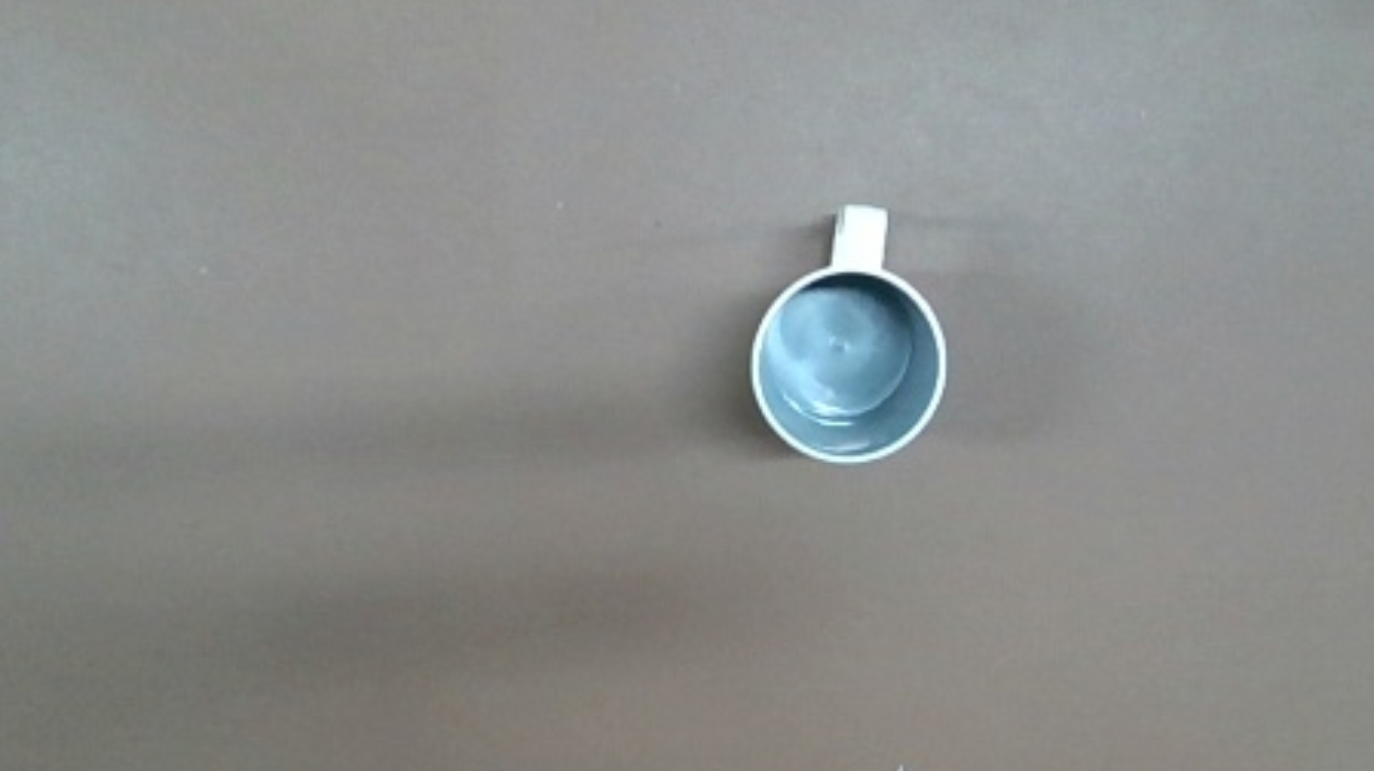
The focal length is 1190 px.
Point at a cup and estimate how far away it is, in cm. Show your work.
Location: (849, 356)
Edges: (807, 277), (889, 451)
Apparent size = √((889 - 807)² + (451 - 277)²) = 192 px
Actual size ≈ 9.6 cm
Distance from the camera = focal length · actual size / apparent size = 1190 · 9.6 / 192 = 59.5 cm
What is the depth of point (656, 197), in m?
0.58
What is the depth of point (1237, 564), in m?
0.61
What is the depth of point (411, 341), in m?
0.60
